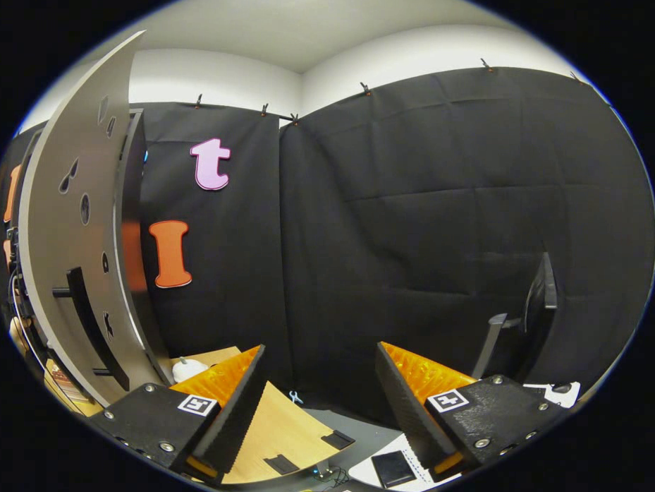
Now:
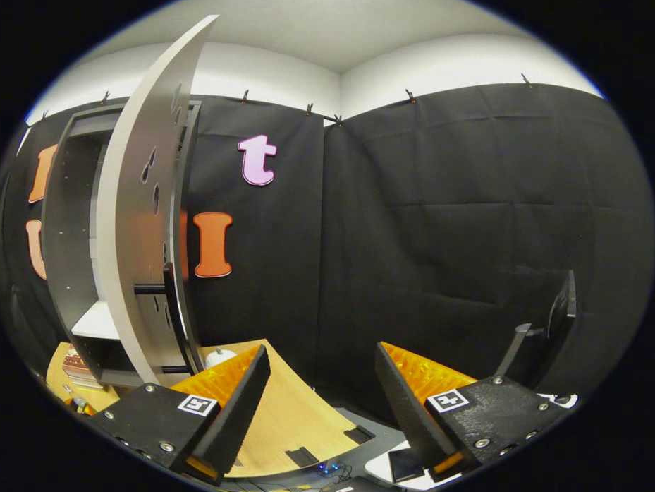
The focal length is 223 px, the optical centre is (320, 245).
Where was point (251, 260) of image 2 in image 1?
[211, 267]
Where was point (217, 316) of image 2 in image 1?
[182, 326]
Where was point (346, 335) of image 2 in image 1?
[318, 338]
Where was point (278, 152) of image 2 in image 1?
[232, 155]
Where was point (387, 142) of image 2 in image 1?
[341, 137]
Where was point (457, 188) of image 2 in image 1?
[415, 177]
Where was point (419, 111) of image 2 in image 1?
[374, 103]
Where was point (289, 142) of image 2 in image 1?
[243, 144]
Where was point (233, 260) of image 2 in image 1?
[192, 269]
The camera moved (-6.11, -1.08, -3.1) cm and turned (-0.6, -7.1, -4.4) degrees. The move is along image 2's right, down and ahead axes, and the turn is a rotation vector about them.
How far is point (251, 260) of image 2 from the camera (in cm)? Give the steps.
Match in image 1: (211, 267)
Lens distortion: too large to triangulate
Depth by eye ~ 106.1 cm
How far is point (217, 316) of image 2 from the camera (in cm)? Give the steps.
Match in image 1: (182, 326)
Lens distortion: too large to triangulate
Depth by eye ~ 97.1 cm
